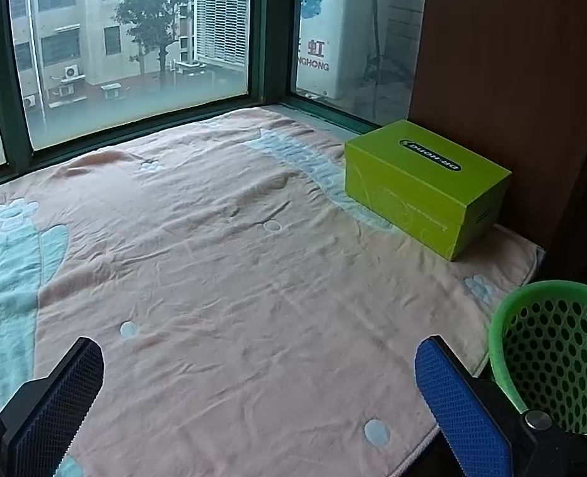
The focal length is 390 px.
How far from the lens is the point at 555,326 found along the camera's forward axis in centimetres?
40.9

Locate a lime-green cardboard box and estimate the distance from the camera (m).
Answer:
(428, 188), 0.453 m

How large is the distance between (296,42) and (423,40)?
1.567 ft

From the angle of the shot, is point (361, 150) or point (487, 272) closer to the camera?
point (487, 272)

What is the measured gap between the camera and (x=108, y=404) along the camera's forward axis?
28.2cm

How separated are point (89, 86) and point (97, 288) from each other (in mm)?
487

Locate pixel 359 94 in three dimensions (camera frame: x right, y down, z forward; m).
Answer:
(0.212, -0.444, 1.141)

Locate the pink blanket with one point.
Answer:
(195,283)

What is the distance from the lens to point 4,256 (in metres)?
0.414

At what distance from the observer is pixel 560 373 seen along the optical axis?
1.392ft

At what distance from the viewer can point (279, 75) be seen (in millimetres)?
936

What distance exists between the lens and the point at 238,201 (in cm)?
55.3

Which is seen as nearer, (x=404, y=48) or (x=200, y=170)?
(x=200, y=170)

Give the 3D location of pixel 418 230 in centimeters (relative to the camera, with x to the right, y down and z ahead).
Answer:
(16.6, -1.0, 49.7)

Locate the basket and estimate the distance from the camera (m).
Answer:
[567,308], 0.396 m

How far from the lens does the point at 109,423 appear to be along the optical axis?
0.269 meters

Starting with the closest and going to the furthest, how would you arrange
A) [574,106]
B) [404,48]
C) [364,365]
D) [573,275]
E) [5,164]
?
1. [364,365]
2. [574,106]
3. [5,164]
4. [573,275]
5. [404,48]

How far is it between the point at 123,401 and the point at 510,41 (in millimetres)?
622

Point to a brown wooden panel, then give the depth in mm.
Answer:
(510, 24), 414 mm

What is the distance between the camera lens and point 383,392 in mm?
317

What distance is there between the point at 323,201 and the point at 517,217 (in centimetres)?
30.6
